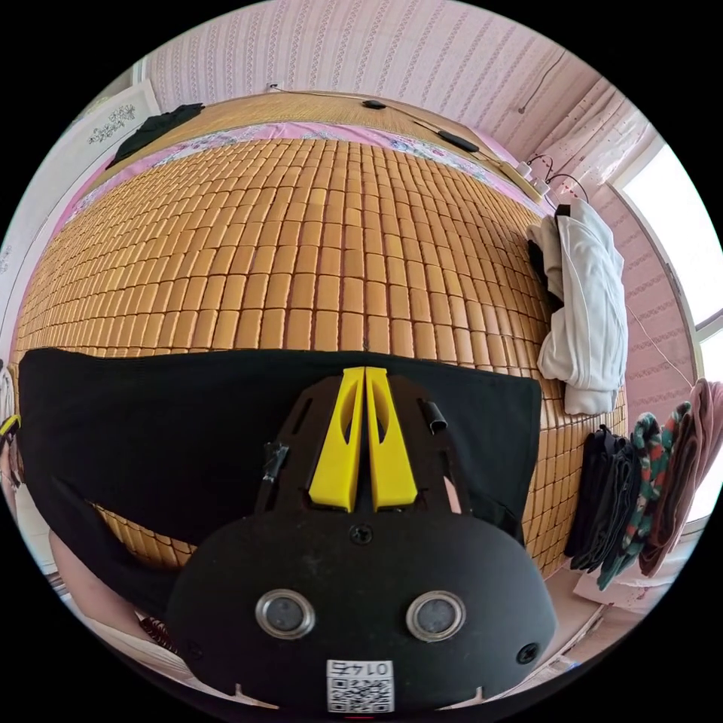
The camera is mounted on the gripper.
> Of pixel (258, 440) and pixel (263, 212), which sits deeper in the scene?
pixel (263, 212)
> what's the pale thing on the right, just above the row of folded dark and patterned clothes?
a folded white or light grey garment
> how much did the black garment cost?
Can't tell the price from a photo.
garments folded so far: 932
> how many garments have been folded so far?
932 garments have been folded so far.
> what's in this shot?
A black gripper with yellow fingers is over a black garment on a tiled-looking mat, with folded clothes to the right and pink patterned walls behind.
